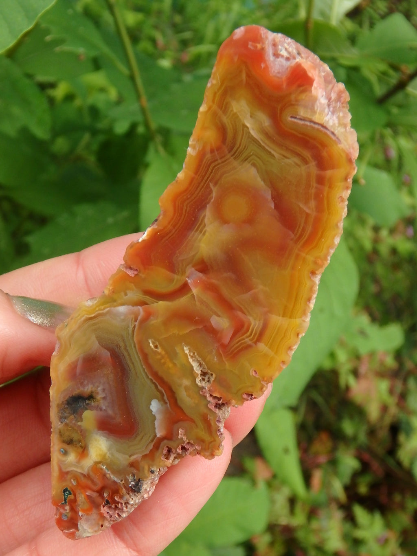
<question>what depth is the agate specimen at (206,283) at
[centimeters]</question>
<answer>13.4 centimeters</answer>
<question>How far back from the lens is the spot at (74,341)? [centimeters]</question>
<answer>13.9 centimeters</answer>
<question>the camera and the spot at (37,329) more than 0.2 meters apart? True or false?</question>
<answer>false</answer>
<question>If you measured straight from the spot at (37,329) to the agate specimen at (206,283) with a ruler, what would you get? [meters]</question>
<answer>0.046 meters</answer>
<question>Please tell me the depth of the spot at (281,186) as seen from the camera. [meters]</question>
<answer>0.127 meters</answer>
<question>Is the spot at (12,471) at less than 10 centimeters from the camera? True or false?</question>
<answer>false</answer>
